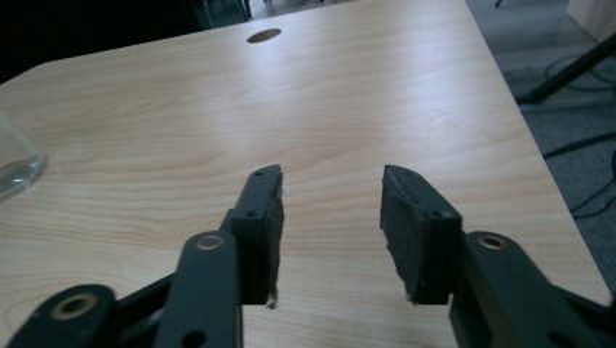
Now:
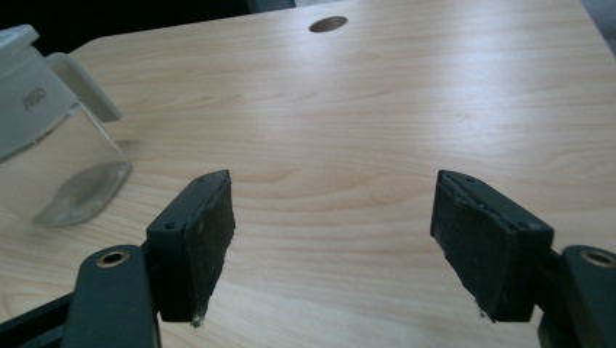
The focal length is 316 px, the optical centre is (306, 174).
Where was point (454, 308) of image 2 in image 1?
[346, 239]
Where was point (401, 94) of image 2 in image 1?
[321, 85]
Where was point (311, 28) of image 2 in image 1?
[249, 40]
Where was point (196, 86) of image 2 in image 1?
[139, 95]
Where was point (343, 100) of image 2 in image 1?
[271, 94]
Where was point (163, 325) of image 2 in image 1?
hidden
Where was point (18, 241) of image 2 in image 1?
out of view
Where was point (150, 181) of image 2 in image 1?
[87, 178]
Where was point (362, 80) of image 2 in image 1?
[289, 77]
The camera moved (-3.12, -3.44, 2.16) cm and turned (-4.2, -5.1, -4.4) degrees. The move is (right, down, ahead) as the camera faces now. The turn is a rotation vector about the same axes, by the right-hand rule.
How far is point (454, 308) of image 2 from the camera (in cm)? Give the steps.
Match in image 1: (346, 239)
Lens distortion: small
Without the rotation = (346, 239) rotated by (4.2, 5.1, 4.4) degrees = (370, 220)
Disparity in y = 220 - 308 = -88 px
Pixels from centre = 220 - 174 = 46 px
Depth = (focal length * move down - pixels from centre * move ahead) / disparity = (316 * (-3.44) - 46 * 2.16) / (-88) = (-1087.04 - 99.36) / (-88) = -1186.4 / (-88) = 13.5 cm
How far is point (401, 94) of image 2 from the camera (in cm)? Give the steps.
Match in image 1: (321, 85)
Lens distortion: small
Without the rotation = (321, 85) rotated by (4.2, 5.1, 4.4) degrees = (358, 61)
Disparity in x = 358 - 401 = -43 px
Pixels from centre = 358 - 306 = 52 px
Depth = (focal length * move right - pixels from centre * move ahead) / disparity = (316 * (-3.12) - 52 * 2.16) / (-43) = (-985.92 - 112.32) / (-43) = -1098.24 / (-43) = 25.5 cm
